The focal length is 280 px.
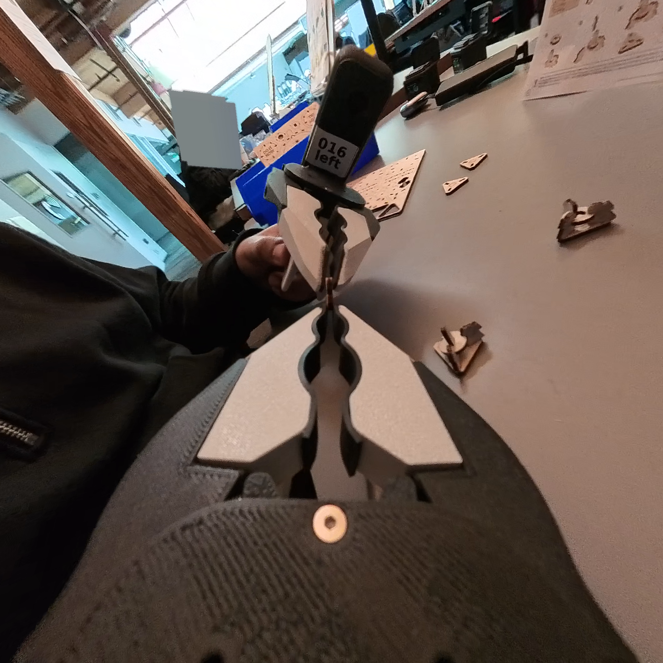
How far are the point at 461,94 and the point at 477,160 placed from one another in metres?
0.310

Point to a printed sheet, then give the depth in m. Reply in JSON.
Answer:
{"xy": [602, 46], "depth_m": 0.290}

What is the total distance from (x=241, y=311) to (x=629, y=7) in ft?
1.585

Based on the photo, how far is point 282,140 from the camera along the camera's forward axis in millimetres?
651

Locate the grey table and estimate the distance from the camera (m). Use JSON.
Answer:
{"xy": [538, 412], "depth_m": 0.138}

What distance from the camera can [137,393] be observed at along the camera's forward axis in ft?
0.731

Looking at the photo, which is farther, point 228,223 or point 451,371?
point 228,223

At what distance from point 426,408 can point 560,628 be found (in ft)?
0.143

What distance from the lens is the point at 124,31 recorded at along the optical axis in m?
4.270

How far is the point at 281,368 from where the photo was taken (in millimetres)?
91

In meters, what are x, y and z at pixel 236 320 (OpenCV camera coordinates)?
(-0.110, -0.012, 0.324)

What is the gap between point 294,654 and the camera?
3.7 cm

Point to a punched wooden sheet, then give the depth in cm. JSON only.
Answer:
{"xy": [391, 183], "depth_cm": 42.2}

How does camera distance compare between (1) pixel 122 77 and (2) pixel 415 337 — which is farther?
(1) pixel 122 77

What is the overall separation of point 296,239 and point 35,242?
24.0 cm

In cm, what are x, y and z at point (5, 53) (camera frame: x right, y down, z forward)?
(-142.9, -121.8, 122.0)

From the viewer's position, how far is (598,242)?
183 mm

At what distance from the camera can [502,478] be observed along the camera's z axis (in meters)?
0.061

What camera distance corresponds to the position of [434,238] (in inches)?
11.03

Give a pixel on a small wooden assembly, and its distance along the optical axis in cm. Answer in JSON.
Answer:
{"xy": [459, 346], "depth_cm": 16.9}

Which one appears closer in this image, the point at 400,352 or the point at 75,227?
the point at 400,352
